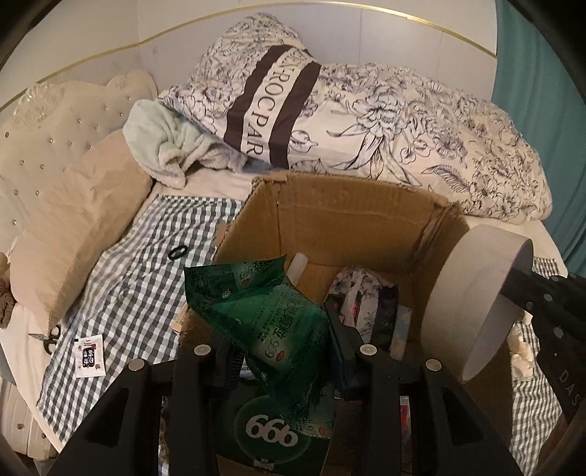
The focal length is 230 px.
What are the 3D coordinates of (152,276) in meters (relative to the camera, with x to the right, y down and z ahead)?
(-0.210, 0.040, 0.315)

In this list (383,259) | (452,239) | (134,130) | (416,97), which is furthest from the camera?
(134,130)

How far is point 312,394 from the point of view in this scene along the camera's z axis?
8.2cm

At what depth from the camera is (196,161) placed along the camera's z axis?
53.0cm

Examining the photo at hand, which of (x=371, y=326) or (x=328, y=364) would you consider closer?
(x=328, y=364)

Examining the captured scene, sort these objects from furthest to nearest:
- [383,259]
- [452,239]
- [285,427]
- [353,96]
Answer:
[353,96] > [383,259] > [452,239] > [285,427]

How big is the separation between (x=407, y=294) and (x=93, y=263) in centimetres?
51.1

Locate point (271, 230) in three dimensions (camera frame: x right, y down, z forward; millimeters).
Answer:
(-15, -24, 263)

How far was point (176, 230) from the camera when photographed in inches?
15.07

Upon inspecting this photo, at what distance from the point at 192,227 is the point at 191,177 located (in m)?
0.221

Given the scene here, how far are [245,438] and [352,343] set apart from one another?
123mm

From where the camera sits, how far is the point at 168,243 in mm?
359

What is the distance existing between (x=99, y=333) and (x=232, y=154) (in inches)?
17.88

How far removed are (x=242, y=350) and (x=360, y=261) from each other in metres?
0.246

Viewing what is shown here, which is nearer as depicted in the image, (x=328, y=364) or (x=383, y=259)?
(x=328, y=364)

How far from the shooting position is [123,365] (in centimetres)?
22.0

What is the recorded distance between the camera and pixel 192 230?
37.8 cm

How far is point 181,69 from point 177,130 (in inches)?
37.74

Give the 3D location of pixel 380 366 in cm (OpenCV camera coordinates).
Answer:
(3.4, 4.0, 6.6)

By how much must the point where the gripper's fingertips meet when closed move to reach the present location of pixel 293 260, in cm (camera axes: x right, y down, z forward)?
(1.2, -2.1, 17.9)

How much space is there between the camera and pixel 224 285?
0.292ft

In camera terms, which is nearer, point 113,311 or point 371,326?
point 371,326

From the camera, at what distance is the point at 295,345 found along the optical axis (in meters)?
0.084

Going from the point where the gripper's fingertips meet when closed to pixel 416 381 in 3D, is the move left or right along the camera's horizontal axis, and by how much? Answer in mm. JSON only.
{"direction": "right", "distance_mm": 47}

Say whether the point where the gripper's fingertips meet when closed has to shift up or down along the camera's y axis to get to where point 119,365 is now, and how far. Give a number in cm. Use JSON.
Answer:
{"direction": "down", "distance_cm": 12.1}

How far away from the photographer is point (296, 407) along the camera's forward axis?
0.266ft

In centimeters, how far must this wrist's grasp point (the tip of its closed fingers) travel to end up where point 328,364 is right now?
4.8
